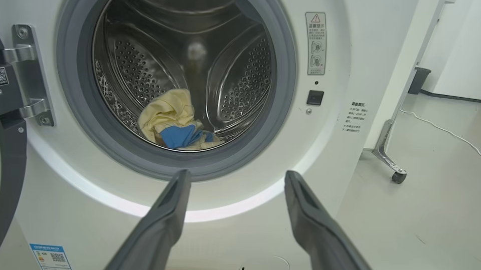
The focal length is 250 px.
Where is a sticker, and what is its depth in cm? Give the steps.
Pixel: (315, 17)
Opposite edges: (315, 12), (317, 75)
Span in pixels = sqrt((317 - 315)^2 + (75 - 12)^2) = 63 px
Physical span: about 7.8 cm
Depth = focal length * physical span / span in pixels = 250 * 7.8 / 63 = 31.0 cm
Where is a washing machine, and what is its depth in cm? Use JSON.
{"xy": [54, 46], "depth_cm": 30.2}
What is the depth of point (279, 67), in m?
0.329
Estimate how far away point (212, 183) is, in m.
0.422
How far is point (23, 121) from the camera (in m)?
0.303
